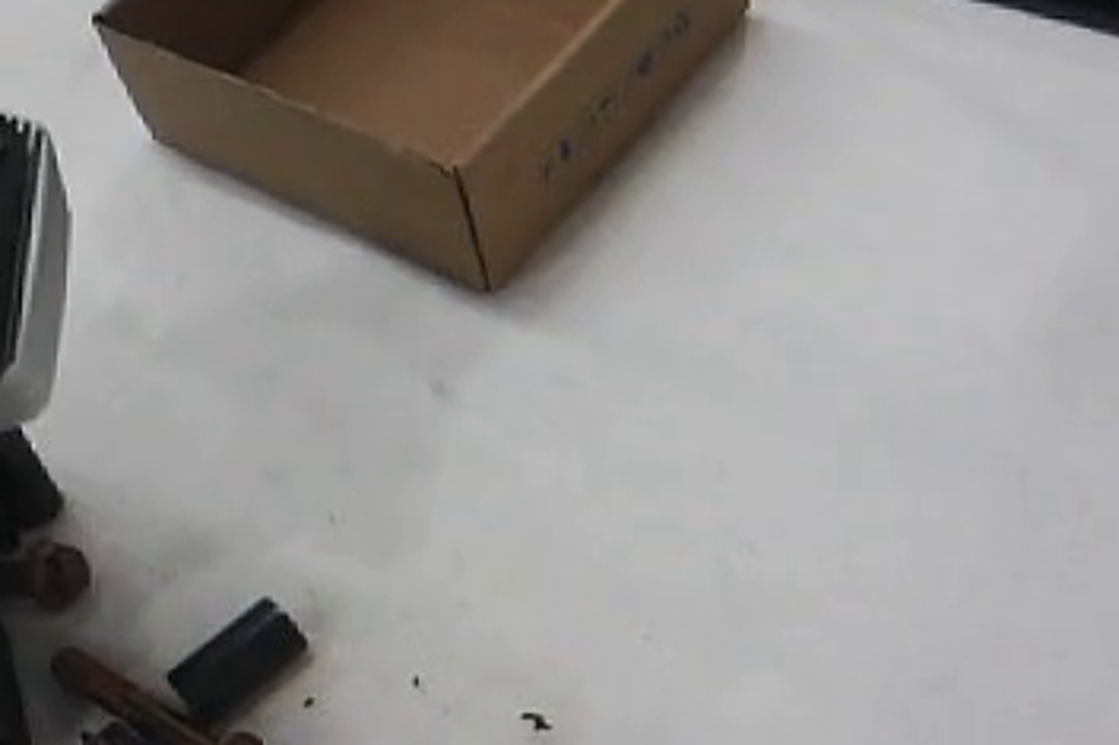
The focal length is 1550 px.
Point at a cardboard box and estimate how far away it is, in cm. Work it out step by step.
Position in the image: (607, 109)
Endpoints: (125, 87), (683, 87)
Apparent size = 683 - 125 = 558 px
Actual size ≈ 18.5 cm
Distance = focal length × actual size / apparent size = 1550 × 18.5 / 558 = 51.4 cm
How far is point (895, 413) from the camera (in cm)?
44.9
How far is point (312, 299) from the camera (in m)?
0.50
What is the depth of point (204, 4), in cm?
53.0
